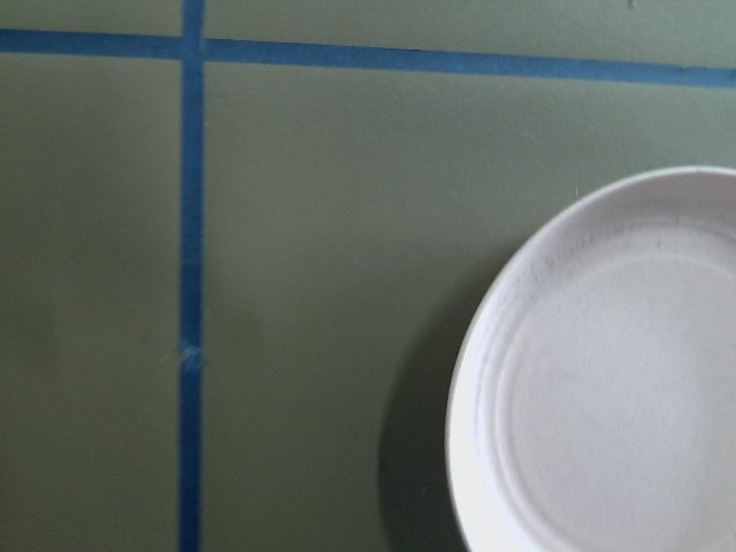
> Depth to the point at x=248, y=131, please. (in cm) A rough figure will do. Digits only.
24
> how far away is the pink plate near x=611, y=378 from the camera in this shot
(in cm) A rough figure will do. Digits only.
25
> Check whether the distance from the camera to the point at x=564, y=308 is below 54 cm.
Yes.
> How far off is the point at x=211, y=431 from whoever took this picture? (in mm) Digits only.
242
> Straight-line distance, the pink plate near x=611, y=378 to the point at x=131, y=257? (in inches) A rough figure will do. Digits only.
9
